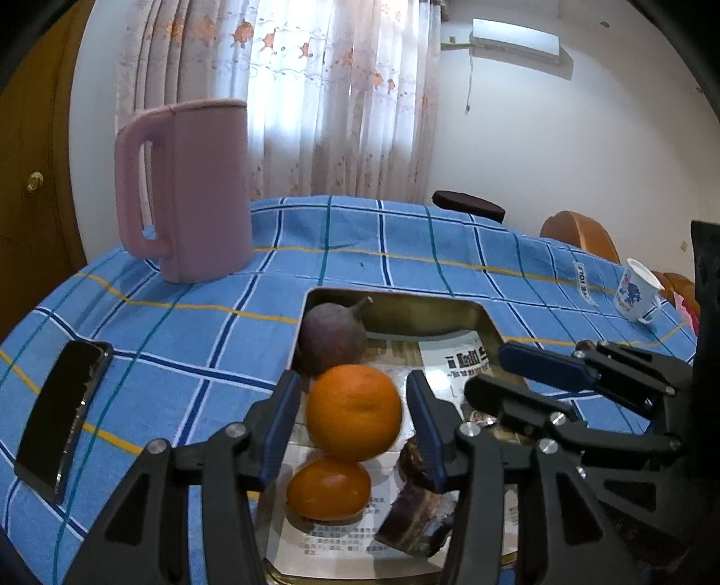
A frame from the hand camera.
Query: Need depth of the purple fig located at x=332, y=338 from the camera. Reply in plain English.
Result: Along the camera's viewing axis, the purple fig located at x=332, y=338 is 6.9in out.
Query: How far would I have to move to get from the purple fig located at x=332, y=338 to the smaller orange located at x=329, y=488 in a straight line? Reply in plain English.
Result: The Euclidean distance from the purple fig located at x=332, y=338 to the smaller orange located at x=329, y=488 measures 3.7in.
Query: Okay, how far behind the smaller orange located at x=329, y=488 does pixel x=288, y=272 sit? Reply in plain English.
Result: The distance from the camera to pixel x=288, y=272 minus the distance to the smaller orange located at x=329, y=488 comes out to 8.8in.
Query: Is pixel x=473, y=348 less than 14in from the camera?
Result: Yes
Query: Calculate the distance from pixel x=230, y=146 to pixel x=439, y=158. Reply in plain English.
Result: Between pixel x=230, y=146 and pixel x=439, y=158, the distance is 98.0in.
Query: Estimate depth: pixel x=166, y=116. Reply in plain English.
Result: In camera coordinates, pixel x=166, y=116 has a depth of 6.9in.
Query: Which is nearer to us in this shot, pixel x=378, y=218 or pixel x=439, y=158? Reply in plain English.
Result: From the camera's viewpoint, the closer of pixel x=378, y=218 and pixel x=439, y=158 is pixel x=378, y=218.
